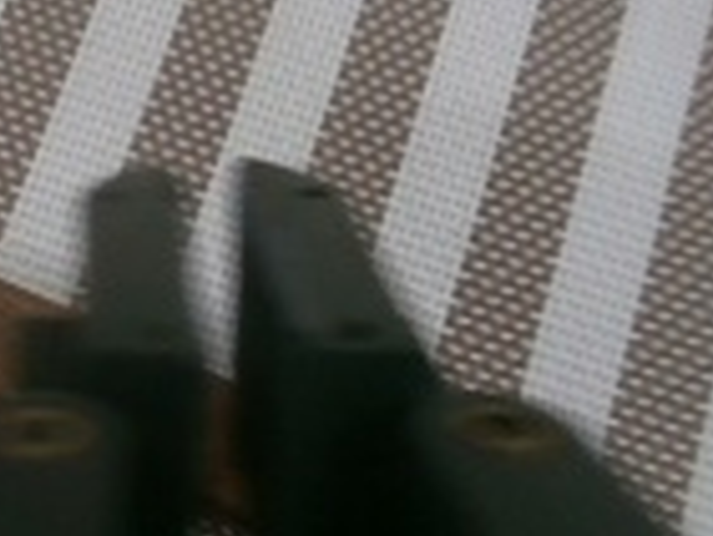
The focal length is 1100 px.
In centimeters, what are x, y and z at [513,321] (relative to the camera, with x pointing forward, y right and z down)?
(14.9, 1.9, 0.7)

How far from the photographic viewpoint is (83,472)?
2.57 inches

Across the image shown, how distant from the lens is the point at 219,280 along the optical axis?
0.434 feet

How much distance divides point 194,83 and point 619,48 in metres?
0.06

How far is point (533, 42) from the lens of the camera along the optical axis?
0.517ft

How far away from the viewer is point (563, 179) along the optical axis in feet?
0.51

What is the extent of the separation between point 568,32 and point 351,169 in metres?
0.04

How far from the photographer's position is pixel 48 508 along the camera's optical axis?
0.06m

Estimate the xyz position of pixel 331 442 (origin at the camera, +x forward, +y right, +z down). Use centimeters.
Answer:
(8.0, -0.2, 1.2)

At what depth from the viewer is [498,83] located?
0.509ft

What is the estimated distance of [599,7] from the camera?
0.528ft

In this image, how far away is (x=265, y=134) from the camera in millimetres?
146

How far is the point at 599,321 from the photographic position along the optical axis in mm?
152

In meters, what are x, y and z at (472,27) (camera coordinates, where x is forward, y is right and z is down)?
(0.156, 0.015, -0.033)
